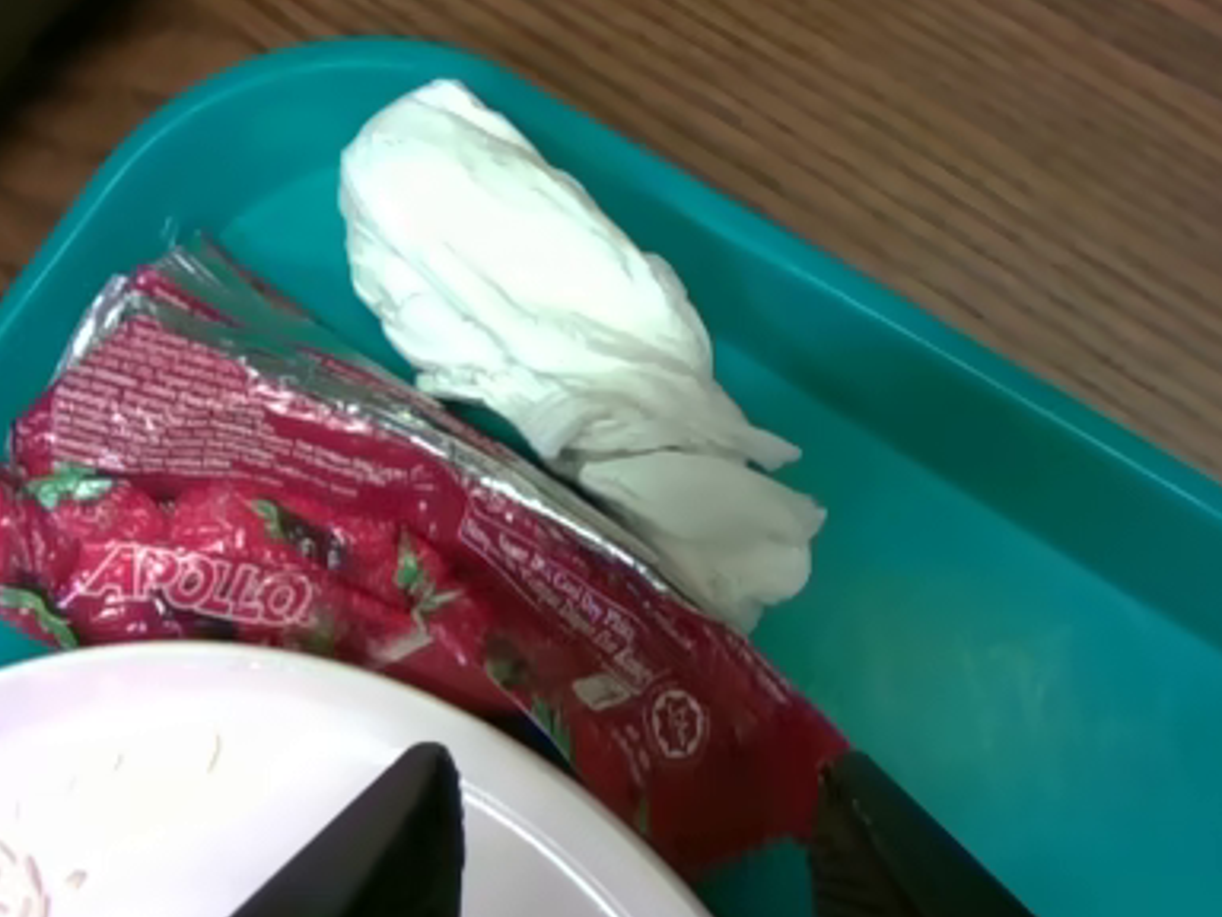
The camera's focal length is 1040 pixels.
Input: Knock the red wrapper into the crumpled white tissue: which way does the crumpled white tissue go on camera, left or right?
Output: Right
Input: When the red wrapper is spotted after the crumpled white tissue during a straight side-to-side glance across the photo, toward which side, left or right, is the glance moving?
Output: Left
